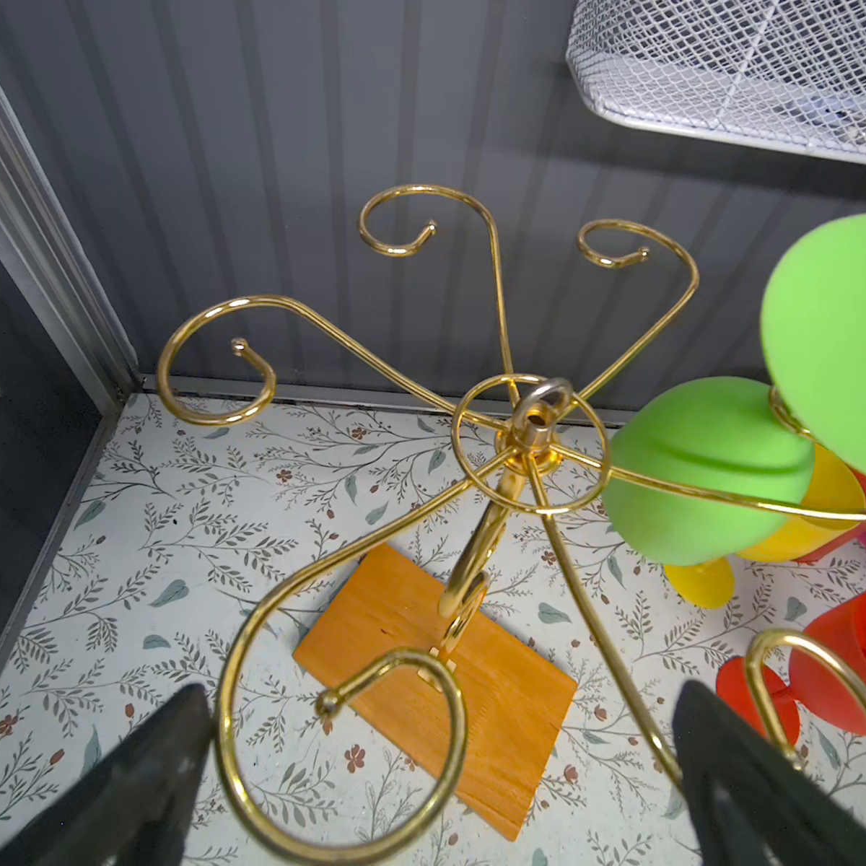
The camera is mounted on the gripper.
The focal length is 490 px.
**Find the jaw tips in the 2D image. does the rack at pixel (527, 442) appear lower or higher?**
In the 2D image, the rack at pixel (527, 442) appears higher than the jaw tips.

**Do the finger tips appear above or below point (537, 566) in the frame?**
The finger tips appear below point (537, 566) in the frame.

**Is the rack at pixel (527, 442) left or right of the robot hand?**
To grasp the rack at pixel (527, 442), the jaws have to slide right.

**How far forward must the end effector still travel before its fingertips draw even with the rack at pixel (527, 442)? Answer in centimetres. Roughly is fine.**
The gripper's remaining advance to be level with the rack at pixel (527, 442) is 9 centimetres.

